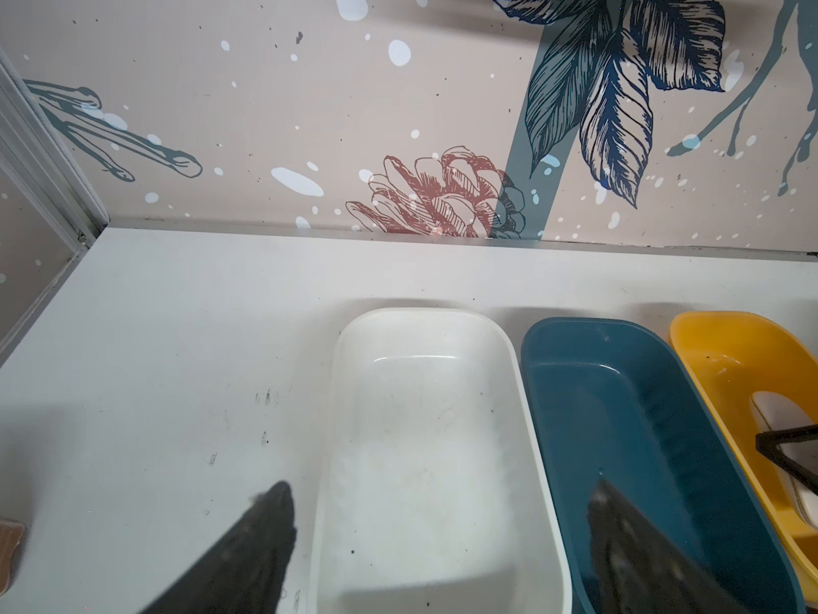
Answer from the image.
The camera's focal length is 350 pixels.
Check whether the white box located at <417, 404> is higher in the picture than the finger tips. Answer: Yes.
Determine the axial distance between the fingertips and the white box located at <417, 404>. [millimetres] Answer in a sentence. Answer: The forward offset of the white box located at <417, 404> from the gripper's fingertips along the gripper's axis is 198 millimetres.
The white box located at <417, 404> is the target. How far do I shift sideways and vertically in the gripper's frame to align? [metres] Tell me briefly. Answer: Shift 0.021 metres to the left and 0.153 metres down.
